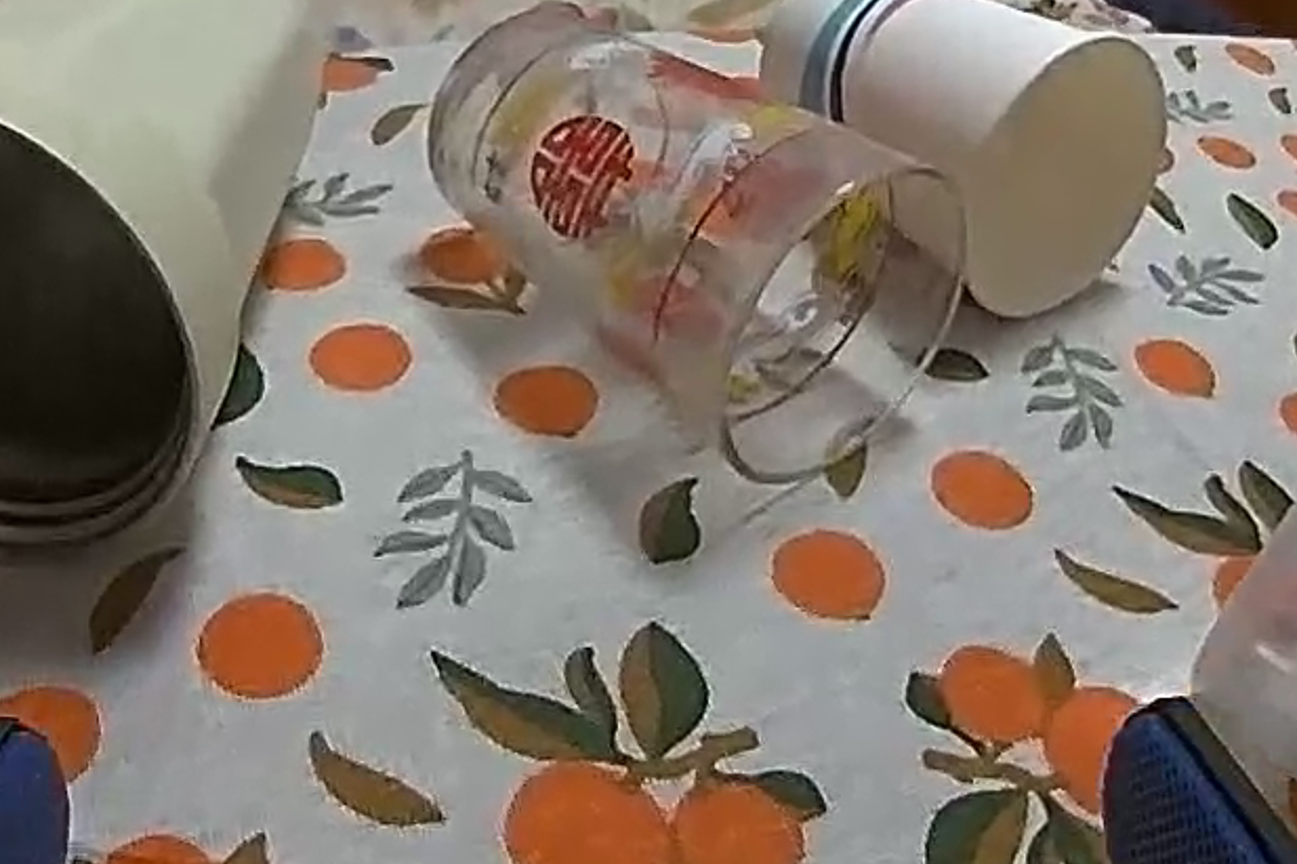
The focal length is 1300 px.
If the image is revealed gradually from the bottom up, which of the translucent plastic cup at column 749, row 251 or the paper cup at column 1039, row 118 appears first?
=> the translucent plastic cup
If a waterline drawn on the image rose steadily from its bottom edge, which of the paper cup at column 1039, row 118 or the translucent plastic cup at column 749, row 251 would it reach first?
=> the translucent plastic cup
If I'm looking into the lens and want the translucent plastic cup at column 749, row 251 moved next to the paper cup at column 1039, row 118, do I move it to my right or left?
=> left
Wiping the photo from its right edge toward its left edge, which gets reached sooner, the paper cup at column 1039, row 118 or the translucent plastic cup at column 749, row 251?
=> the paper cup
